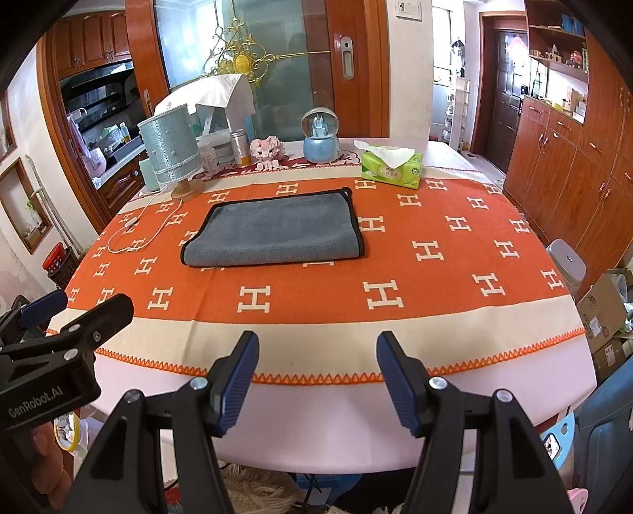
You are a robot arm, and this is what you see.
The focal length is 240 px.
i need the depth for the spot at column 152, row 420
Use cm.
Approximately 5.9 centimetres.
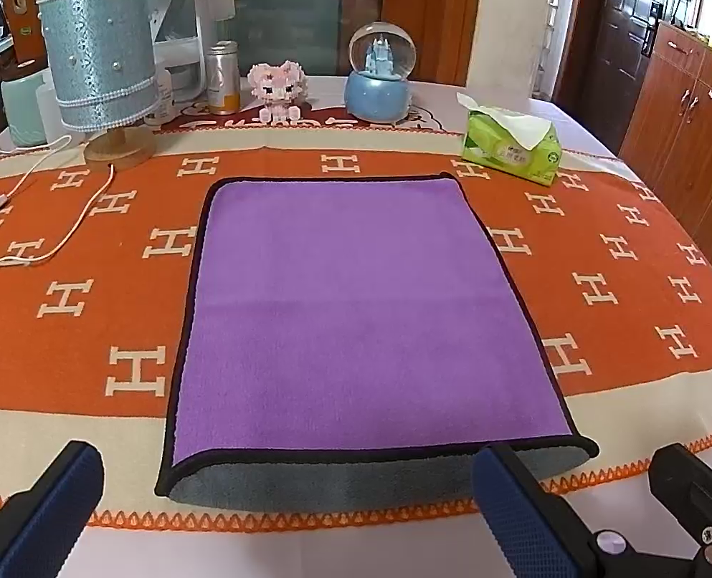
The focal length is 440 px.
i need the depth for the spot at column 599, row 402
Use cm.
Approximately 32.3 centimetres.
